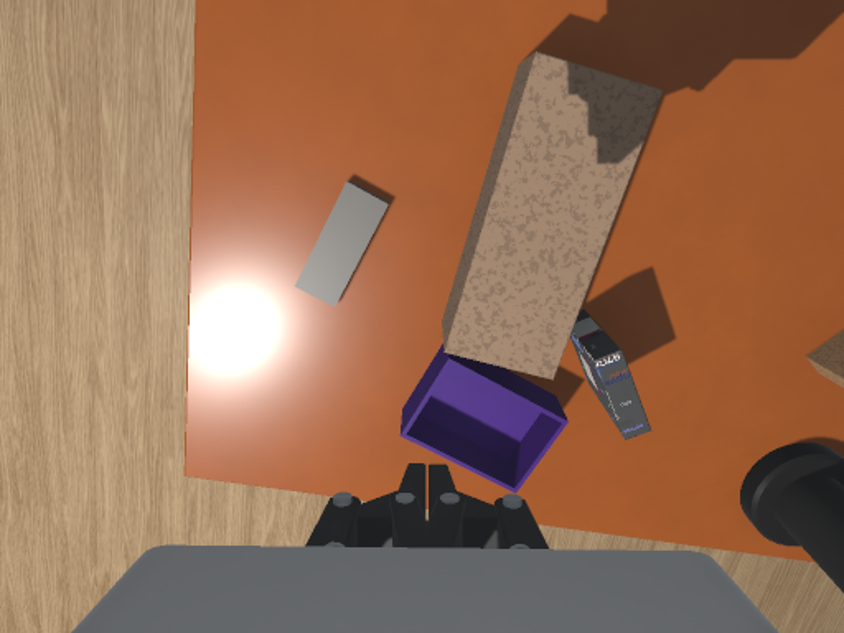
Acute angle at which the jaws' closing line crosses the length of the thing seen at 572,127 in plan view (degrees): 75 degrees
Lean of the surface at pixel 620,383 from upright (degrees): 90 degrees
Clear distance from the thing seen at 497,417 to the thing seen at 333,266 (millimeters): 86 millimetres
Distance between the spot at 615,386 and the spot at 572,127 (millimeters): 157 millimetres
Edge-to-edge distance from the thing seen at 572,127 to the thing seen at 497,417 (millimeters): 11 millimetres
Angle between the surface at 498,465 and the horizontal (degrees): 89 degrees
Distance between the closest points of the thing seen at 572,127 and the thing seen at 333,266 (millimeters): 60 millimetres
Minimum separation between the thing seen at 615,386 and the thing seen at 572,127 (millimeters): 12 millimetres
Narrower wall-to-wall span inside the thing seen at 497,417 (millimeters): 64 millimetres
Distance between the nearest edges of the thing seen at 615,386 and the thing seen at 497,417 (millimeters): 27 millimetres
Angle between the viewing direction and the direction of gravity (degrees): 18 degrees
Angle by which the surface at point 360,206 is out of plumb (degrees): 90 degrees
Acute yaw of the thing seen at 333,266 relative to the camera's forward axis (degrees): 28 degrees
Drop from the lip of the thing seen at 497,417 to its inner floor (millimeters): 39 millimetres
